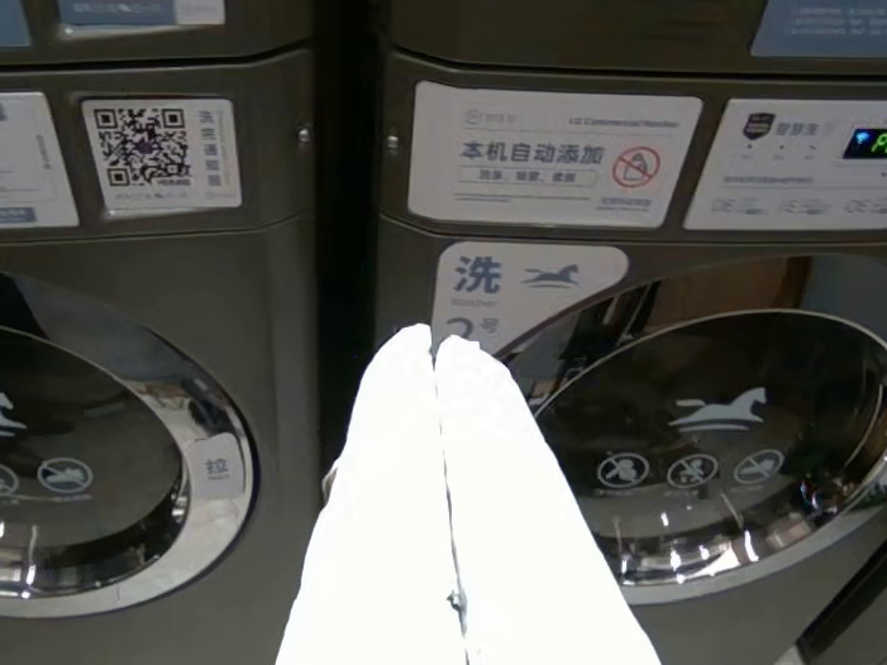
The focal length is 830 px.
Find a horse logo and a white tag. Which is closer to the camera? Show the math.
Horse logo: pixel (730, 416), depth: about 81.8 cm
White tag: pixel (528, 157), depth: about 57.7 cm
Comparison: 57.7 < 81.8
Closer to the camera: white tag
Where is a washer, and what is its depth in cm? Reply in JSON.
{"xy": [753, 248], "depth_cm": 63.7}
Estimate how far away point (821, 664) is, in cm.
127.1
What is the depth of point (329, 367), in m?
0.797
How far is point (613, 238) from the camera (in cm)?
62.8
